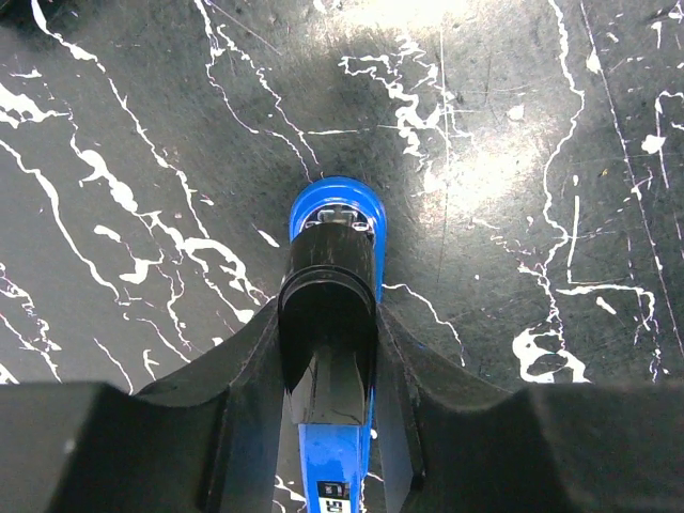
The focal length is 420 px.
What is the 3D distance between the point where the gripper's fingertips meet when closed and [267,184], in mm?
54

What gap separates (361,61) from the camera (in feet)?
0.461

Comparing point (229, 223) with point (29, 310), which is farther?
point (29, 310)

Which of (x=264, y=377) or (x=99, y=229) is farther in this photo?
(x=99, y=229)

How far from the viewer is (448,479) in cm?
5.9

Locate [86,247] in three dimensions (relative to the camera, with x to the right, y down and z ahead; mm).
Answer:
(-107, -5, 179)

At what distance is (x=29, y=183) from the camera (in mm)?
169

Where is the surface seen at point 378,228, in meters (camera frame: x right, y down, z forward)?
(0.016, -0.011, 0.152)

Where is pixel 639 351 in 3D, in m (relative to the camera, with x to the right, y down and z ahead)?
(0.131, 0.039, 0.178)

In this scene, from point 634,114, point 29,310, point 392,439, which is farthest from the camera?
point 29,310

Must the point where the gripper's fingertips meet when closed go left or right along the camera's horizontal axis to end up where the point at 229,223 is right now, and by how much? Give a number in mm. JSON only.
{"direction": "left", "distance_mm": 40}

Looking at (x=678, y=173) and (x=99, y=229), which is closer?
(x=678, y=173)

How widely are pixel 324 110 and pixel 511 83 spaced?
0.064 m

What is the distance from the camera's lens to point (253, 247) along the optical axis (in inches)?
6.80

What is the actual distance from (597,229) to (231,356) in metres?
0.143

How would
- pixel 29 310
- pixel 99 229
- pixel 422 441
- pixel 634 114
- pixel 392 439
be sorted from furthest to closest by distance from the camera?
pixel 29 310 > pixel 99 229 > pixel 634 114 > pixel 392 439 > pixel 422 441

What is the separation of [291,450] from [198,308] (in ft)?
0.307

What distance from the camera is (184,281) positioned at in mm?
182

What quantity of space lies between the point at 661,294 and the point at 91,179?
23.3 cm

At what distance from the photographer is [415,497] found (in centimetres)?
7.7

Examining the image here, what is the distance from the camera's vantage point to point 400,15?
0.440 ft

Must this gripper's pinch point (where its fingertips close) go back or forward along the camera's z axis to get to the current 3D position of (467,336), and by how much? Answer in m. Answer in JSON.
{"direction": "forward", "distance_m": 0.032}

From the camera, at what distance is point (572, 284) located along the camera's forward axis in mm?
168

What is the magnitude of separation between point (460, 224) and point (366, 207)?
40 mm

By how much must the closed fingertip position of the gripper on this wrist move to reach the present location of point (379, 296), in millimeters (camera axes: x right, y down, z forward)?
(20, -4, 16)

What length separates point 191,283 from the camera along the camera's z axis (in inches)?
7.17

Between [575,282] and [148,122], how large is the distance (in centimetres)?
17.8
